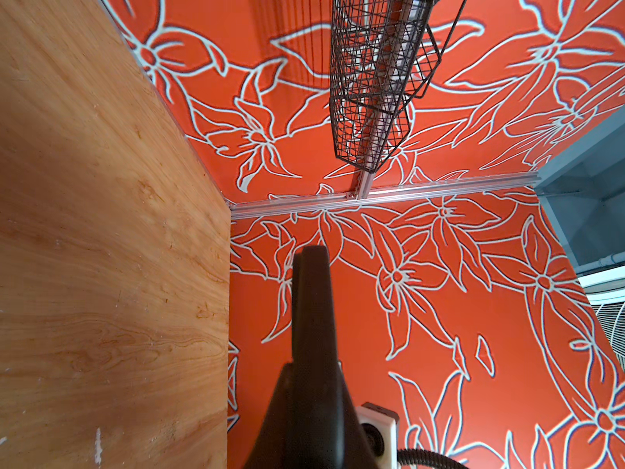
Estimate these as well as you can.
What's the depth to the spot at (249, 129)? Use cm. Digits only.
53.5
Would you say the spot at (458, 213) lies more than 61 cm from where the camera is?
yep
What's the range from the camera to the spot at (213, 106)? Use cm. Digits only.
47.1
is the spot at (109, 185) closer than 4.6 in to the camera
nope
